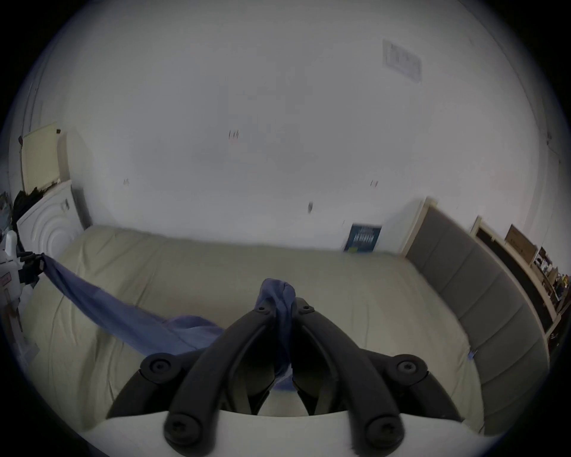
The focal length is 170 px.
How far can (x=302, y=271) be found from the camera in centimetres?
61.6

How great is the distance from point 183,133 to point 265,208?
0.486 meters

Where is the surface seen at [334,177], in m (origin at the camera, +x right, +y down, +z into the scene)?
(0.199, -0.211, 0.655)

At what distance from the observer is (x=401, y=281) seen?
0.581 meters

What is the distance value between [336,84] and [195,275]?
86.8 centimetres

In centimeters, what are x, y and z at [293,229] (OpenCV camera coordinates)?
(3.4, 0.4, 77.3)

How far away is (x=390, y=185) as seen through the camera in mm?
665

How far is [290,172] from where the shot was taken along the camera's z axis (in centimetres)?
64.3

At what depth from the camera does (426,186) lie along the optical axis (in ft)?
2.158

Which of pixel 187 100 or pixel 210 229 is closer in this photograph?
pixel 187 100

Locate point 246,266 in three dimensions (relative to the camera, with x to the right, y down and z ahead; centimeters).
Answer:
(-14.8, 14.0, 61.1)

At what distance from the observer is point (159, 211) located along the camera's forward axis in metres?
0.703

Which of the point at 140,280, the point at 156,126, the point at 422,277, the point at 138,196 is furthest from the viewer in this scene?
the point at 138,196

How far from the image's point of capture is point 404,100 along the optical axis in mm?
461

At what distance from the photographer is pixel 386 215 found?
2.434 ft

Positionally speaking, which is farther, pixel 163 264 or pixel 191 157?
pixel 191 157

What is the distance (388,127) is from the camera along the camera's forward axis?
21.06 inches

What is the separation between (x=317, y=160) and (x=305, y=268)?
42.2 centimetres

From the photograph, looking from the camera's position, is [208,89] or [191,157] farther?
[191,157]

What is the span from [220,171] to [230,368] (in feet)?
2.274

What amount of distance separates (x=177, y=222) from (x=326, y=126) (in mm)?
805

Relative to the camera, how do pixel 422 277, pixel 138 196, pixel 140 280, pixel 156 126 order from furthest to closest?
pixel 138 196
pixel 422 277
pixel 156 126
pixel 140 280

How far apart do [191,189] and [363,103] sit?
2.631ft
